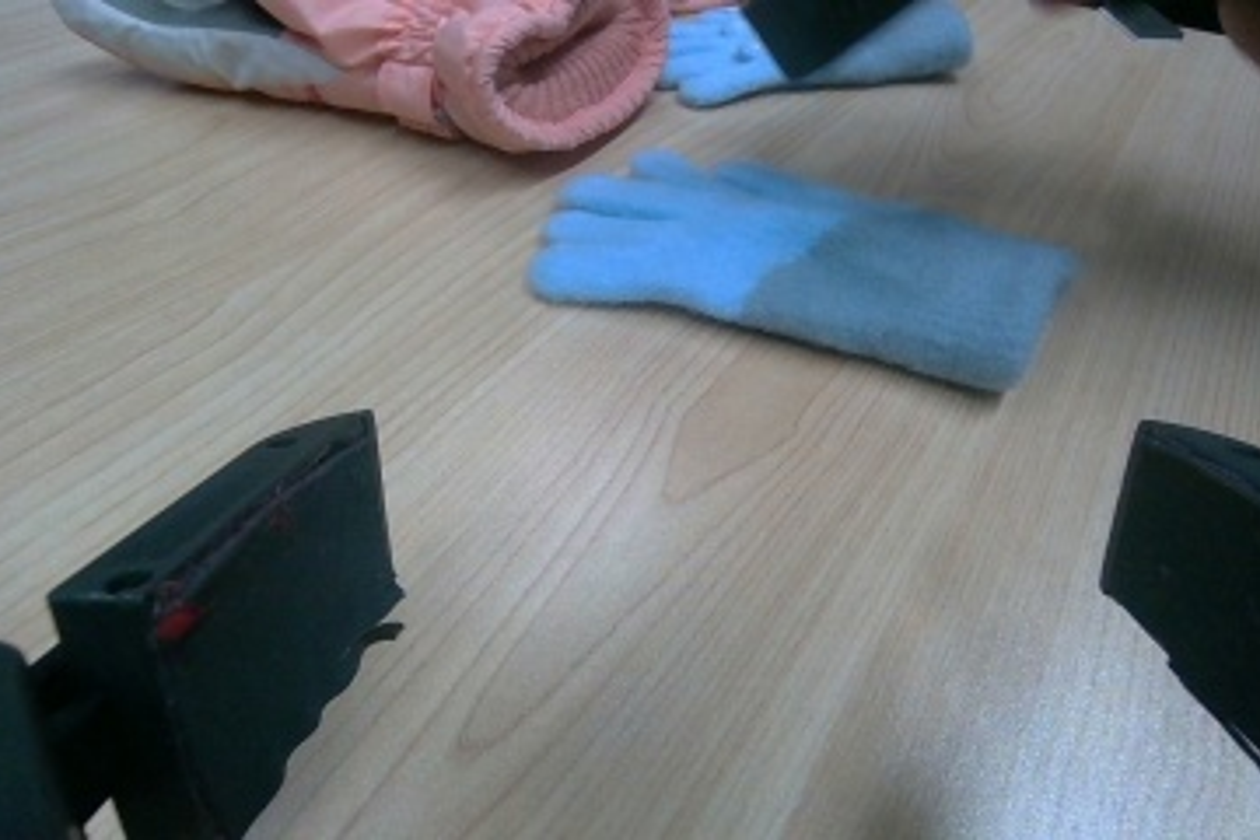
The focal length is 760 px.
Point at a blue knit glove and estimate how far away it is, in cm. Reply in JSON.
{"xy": [813, 264], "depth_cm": 19.1}
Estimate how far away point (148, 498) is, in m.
0.15
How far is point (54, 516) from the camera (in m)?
0.15
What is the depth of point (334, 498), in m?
0.07
